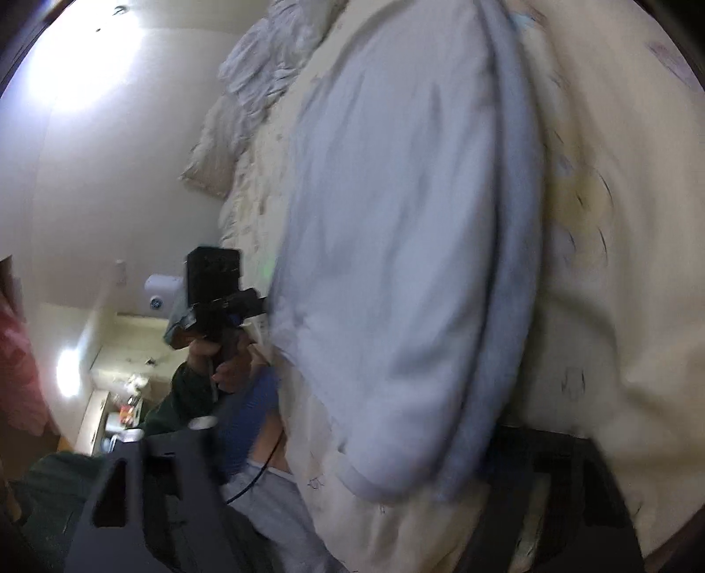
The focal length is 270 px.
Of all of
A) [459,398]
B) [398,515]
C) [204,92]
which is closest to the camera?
[459,398]

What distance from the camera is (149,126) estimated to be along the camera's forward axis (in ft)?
3.595

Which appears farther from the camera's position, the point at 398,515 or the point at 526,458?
the point at 398,515

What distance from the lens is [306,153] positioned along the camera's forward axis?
0.971 feet

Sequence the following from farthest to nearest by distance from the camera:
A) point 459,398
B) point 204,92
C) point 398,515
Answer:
1. point 204,92
2. point 398,515
3. point 459,398

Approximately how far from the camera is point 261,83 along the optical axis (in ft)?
2.638

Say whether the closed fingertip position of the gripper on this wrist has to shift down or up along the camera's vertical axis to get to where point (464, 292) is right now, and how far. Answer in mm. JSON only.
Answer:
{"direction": "up", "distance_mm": 36}

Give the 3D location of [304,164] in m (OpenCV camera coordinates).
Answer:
(-0.059, -0.157, 0.302)

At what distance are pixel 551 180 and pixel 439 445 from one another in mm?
106

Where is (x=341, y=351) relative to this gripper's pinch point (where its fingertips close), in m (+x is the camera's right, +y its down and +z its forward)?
(-0.009, 0.003, 0.051)

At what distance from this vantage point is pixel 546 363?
7.2 cm

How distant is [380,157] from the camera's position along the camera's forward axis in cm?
14.7

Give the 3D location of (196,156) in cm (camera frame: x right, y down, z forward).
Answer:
(-94.6, -82.0, 128.4)

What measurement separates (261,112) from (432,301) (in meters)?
1.213

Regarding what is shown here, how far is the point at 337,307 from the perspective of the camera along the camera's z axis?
0.620ft

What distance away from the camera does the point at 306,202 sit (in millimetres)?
277

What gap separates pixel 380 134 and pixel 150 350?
136.41 inches

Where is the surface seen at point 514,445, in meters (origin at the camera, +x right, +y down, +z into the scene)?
(0.059, 0.056, 0.075)

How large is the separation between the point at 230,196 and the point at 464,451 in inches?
66.20

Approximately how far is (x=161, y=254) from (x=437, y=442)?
184.3 cm

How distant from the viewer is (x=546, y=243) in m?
0.076

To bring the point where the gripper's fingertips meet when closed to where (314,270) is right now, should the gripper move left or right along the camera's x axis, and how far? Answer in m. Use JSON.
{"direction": "left", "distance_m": 0.035}

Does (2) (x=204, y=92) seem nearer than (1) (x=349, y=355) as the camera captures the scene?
No

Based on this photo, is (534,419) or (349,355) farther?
(349,355)

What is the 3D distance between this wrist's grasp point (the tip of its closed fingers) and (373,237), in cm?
7.1

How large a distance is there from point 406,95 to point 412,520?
0.235 m

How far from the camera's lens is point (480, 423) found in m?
0.083
